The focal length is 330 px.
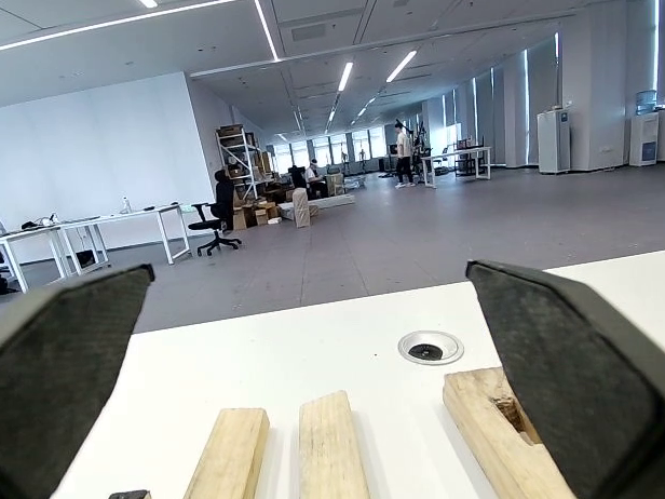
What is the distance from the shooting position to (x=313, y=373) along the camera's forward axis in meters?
0.321

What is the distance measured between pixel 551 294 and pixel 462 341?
30.5 centimetres

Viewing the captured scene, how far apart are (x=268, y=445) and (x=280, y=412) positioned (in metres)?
0.037

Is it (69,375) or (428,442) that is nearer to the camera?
(69,375)

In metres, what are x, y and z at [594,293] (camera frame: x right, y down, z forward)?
(0.049, 0.008, 0.060)

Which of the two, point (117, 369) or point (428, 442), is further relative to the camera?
point (428, 442)

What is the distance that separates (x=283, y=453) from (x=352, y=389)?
8.5 cm

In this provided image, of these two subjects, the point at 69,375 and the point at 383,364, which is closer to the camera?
the point at 69,375

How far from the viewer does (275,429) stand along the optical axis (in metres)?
0.248

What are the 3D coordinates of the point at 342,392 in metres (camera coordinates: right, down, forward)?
(0.008, 0.114, 0.254)

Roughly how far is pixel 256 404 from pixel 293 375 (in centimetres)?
4.9

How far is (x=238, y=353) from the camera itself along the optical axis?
1.266 feet

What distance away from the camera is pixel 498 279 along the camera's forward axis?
3.09 inches

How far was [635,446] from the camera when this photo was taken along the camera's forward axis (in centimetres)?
4.3

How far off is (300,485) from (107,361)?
15.9cm

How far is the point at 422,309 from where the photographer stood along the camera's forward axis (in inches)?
16.96

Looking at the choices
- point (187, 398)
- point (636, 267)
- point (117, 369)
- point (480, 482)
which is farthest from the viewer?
point (636, 267)

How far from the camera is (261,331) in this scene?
439 millimetres

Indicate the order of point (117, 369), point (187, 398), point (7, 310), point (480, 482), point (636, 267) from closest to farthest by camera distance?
point (7, 310) < point (117, 369) < point (480, 482) < point (187, 398) < point (636, 267)

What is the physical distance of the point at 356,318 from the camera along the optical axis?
434 millimetres

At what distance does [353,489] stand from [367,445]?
51 millimetres

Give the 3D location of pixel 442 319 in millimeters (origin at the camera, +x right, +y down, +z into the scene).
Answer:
(134, 85, 395)

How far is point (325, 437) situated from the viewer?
213 millimetres
